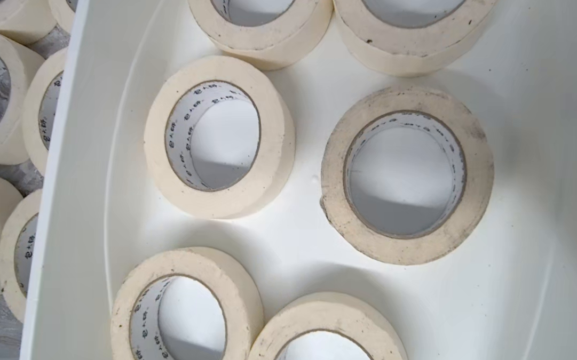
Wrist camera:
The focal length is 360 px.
- Can you tell how far point column 428, row 284 is from the camera? Answer in a sentence.
- The camera is 0.260 m from point column 428, row 284.
- Find the distance between point column 530, row 322 and the camera. Answer in a sentence.
- I'd estimate 0.212 m.
- How far is point column 228, row 142 from where the picture was taken? Tell me briefly.
- About 0.317 m.
- Not the pixel distance, the real one: how far is point column 570, row 325 from point column 220, row 65? Tell me briefly.
- Straight line: 0.273 m.
- Point column 307, row 19 is how far from the camera? Answer in a sentence.
- Its depth is about 0.273 m.
